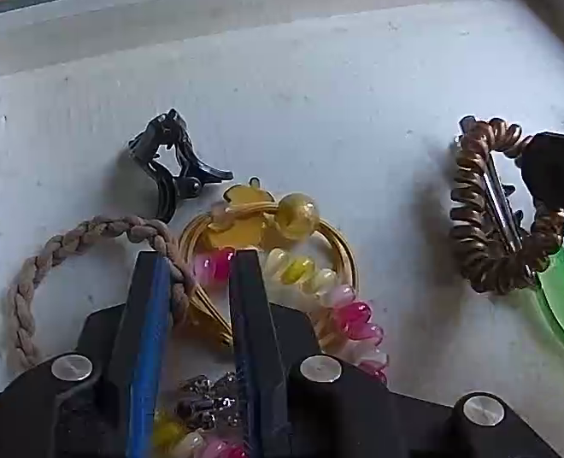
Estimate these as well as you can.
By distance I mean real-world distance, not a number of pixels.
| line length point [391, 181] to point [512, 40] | 11.0 centimetres |
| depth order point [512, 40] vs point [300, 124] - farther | point [512, 40] |
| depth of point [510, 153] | 16.8 centimetres |
